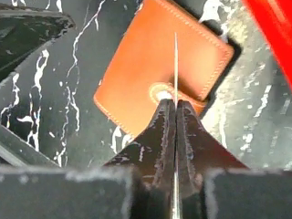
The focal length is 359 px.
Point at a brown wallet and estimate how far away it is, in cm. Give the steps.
Location: (146, 70)
Edges: (127, 133), (196, 17)
Span in the image = √((196 − 127)² + (133 − 17)²) = 135 px
Actual span ≈ 10.5 cm
Depth = focal length × actual span / span in the image = 359 × 10.5 / 135 = 27.9 cm
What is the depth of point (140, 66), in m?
0.273
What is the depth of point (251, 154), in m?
0.252
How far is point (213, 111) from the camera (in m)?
0.263
